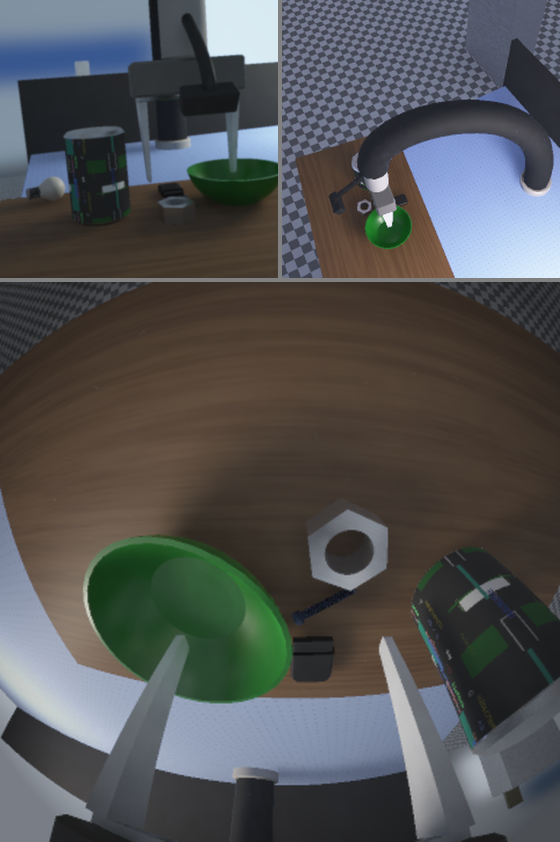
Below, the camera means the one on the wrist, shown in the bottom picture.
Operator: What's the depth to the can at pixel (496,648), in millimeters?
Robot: 75 millimeters
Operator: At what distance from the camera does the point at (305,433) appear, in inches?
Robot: 4.4 inches
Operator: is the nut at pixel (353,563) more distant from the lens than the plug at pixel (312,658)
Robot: no
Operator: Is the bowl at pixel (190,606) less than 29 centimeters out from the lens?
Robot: yes
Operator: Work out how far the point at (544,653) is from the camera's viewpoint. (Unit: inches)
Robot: 2.2 inches
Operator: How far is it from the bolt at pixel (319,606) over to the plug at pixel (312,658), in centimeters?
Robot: 4.6 centimeters
